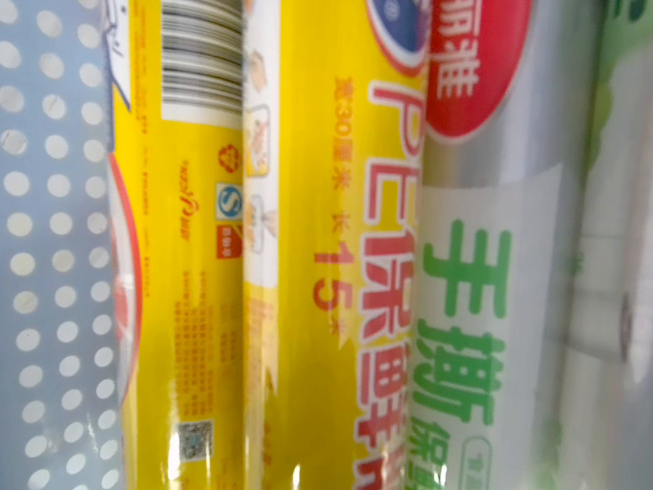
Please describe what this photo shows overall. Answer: Long packages with Chinese lettering, two yellow and others silver and green, are seen close up beside a light blue surface full of round holes. The yellow packaging has large red characters, and one silver package has large green ones. The picture is somewhat blurry.
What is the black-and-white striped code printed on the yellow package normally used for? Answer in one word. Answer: Scanning
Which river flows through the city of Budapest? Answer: The Danube
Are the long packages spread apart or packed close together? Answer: They are packed close together, side by side.
Estimate depth: point (x=358, y=465). A rough figure will do. Answer: 0.09 metres
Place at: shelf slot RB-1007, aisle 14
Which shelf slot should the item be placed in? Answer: Shelf slot RB-1007
what depth is the yellow roll near (x=318, y=307) at
A rough figure will do. Answer: 0.09 metres
Give an estimate of the distance between the yellow roll near (x=318, y=307) and point (x=478, y=360). A rough figure will do. Answer: 0.04 metres
Quick one: point (x=275, y=137) nearer the lens than point (x=136, y=118)? (Y/N) Answer: Y
